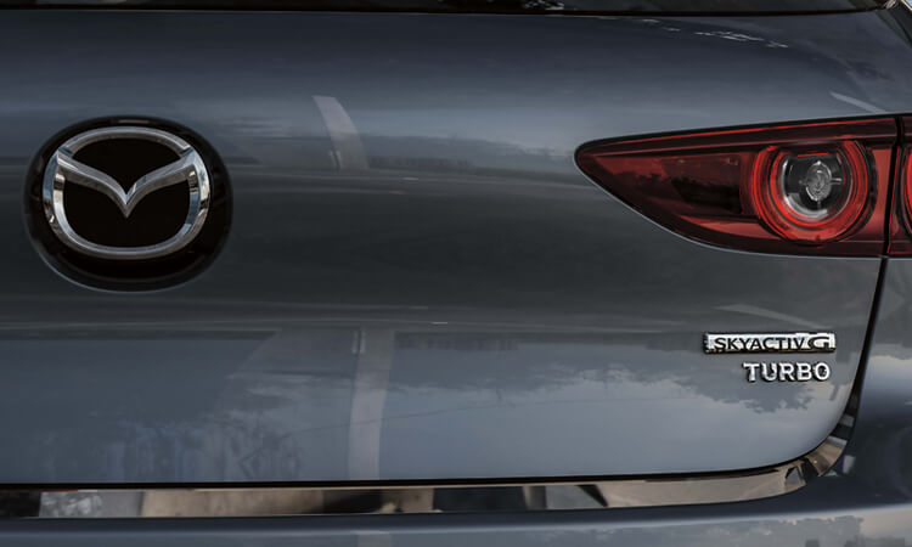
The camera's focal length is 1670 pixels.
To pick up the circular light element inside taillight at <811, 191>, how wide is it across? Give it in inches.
3.9 in
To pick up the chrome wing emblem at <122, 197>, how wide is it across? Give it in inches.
5.2 in
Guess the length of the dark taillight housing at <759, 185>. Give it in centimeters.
25.4 cm
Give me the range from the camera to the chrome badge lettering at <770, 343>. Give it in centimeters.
137.8 cm
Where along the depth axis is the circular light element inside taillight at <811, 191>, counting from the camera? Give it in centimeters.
138.1 cm
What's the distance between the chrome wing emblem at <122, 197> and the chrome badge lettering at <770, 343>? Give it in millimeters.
538 mm
